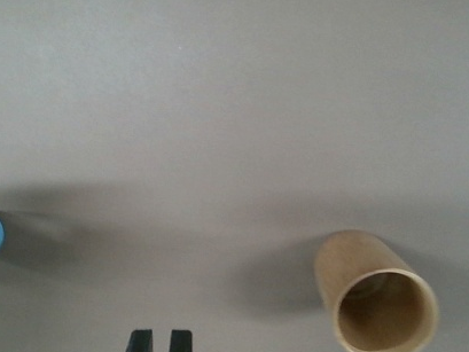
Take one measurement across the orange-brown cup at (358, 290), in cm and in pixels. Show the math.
Physical size ≈ 13.9 cm
Opposite edges: (317, 252), (421, 348)
Apparent size = sqrt((421 - 317)^2 + (348 - 252)^2) = 142 px
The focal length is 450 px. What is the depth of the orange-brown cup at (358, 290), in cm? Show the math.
Distance from the camera = focal length * physical size / apparent size = 450 * 13.9 / 142 = 44.0 cm
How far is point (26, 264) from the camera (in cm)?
53.7
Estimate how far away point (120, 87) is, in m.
0.480
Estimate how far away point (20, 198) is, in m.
0.522
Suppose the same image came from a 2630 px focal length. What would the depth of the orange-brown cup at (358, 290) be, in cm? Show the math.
Distance from the camera = focal length * physical size / apparent size = 2630 * 13.9 / 142 = 257.4 cm
